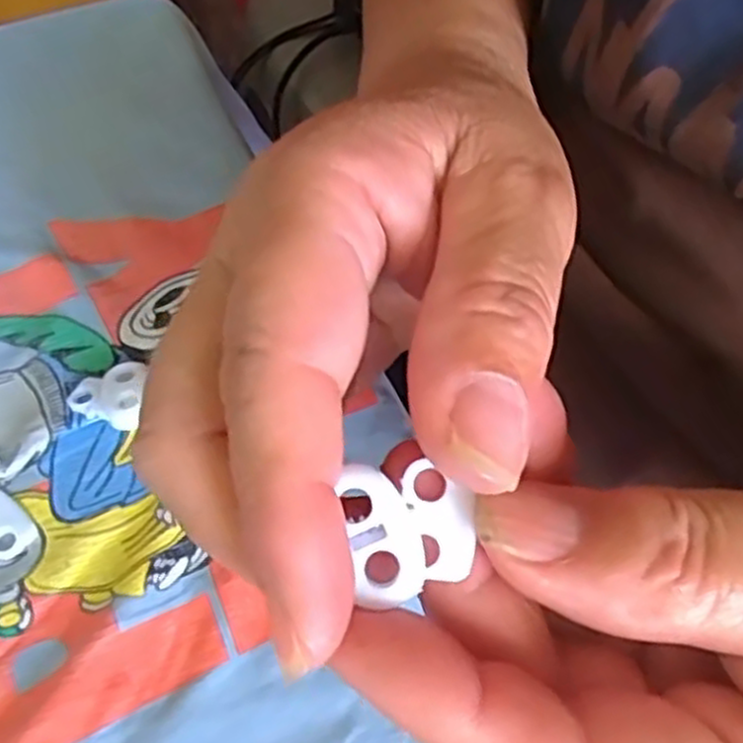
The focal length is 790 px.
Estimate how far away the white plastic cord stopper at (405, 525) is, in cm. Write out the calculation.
Edge pixels: (408, 464), (408, 602)
Actual span ~ 2.1 cm
Span in the image = 602 - 464 = 138 px
Distance from the camera = focal length * actual span / span in the image = 790 * 2.1 / 138 = 12.0 cm
